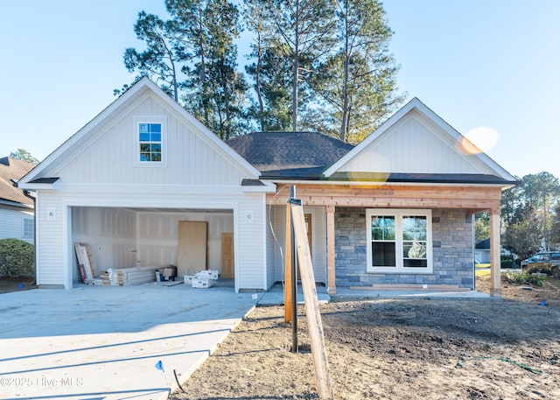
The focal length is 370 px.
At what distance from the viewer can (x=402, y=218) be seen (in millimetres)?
11133

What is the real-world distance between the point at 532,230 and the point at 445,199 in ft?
73.8

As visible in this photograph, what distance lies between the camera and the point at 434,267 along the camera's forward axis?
434 inches

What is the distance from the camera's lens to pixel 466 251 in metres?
11.1

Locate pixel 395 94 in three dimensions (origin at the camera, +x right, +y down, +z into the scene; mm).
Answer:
(8196, -7423, 26031)

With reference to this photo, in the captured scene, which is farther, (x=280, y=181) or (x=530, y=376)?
(x=280, y=181)

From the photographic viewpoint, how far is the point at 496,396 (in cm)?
362

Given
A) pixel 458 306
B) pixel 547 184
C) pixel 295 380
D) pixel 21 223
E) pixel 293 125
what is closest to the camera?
pixel 295 380

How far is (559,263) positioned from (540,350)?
16452 millimetres

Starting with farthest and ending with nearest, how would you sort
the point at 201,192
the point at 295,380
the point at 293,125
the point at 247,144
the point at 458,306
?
1. the point at 293,125
2. the point at 247,144
3. the point at 201,192
4. the point at 458,306
5. the point at 295,380

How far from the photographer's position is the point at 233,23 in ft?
81.1

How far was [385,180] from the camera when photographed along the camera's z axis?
9.64m

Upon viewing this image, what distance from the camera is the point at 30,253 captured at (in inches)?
503

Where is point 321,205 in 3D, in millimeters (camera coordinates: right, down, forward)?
(1119, 141, 9914)

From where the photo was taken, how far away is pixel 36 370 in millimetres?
4062

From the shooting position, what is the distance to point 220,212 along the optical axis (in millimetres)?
13938

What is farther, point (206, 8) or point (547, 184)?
point (547, 184)

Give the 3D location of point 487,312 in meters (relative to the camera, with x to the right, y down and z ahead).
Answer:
(4.47, 2.41, 7.92)

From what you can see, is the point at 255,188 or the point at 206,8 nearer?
the point at 255,188

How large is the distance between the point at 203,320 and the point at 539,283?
43.9 feet

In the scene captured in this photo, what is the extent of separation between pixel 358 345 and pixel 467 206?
20.6 feet

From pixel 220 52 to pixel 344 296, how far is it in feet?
64.5

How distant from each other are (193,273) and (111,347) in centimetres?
959
